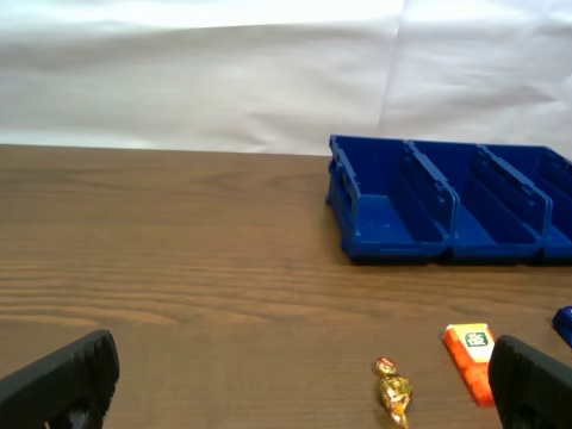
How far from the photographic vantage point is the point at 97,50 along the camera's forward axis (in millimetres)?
533

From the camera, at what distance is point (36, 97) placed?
0.559 metres

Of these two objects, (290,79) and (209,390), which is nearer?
(209,390)

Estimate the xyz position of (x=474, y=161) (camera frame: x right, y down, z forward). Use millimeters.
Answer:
(242, -68, 486)

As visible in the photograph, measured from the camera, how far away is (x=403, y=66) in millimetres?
553

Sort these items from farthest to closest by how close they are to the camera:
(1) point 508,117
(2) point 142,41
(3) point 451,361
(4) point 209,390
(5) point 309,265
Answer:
(1) point 508,117
(2) point 142,41
(5) point 309,265
(3) point 451,361
(4) point 209,390

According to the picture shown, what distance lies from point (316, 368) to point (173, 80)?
0.446 m

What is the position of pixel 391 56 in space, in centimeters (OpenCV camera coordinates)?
(15.0, -22.5, 54.4)

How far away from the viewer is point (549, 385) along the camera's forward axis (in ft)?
0.226

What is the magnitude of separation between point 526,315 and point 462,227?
5.54 inches

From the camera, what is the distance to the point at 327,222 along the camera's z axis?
18.13 inches

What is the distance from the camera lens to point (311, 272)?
1.247 ft

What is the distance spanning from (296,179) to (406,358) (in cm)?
30.9

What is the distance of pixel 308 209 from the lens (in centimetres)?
48.2

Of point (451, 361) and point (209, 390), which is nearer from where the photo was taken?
point (209, 390)

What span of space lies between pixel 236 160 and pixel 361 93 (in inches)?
8.33

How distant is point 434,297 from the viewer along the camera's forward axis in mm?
360

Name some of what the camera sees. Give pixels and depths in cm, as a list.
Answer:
- tray [392, 227]: 45.3 cm
- gold sweet [392, 387]: 25.9 cm
